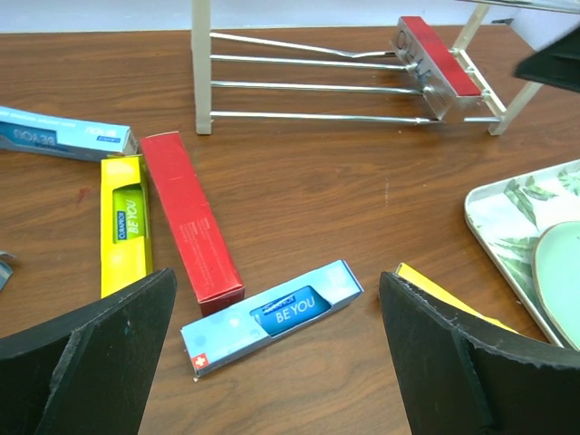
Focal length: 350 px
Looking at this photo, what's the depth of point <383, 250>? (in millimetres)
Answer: approx. 399 mm
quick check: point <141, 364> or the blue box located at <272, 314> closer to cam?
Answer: point <141, 364>
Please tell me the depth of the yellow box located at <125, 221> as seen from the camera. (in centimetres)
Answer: approx. 32.8 cm
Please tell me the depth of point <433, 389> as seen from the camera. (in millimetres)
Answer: approx. 92 mm
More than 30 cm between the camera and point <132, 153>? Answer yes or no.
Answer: yes
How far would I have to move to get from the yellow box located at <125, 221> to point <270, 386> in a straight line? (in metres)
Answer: approx. 0.199 m
